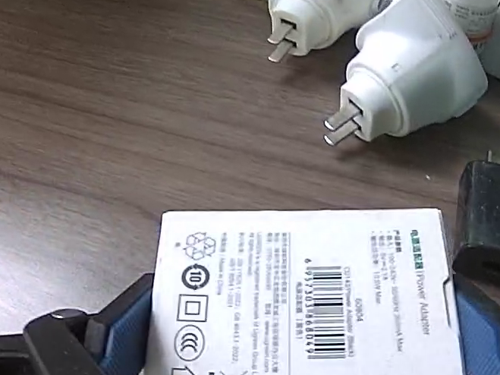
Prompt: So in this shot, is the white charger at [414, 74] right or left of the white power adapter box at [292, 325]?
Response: right

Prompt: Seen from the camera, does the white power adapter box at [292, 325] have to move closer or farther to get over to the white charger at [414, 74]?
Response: farther

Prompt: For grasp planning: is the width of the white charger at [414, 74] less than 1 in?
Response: no

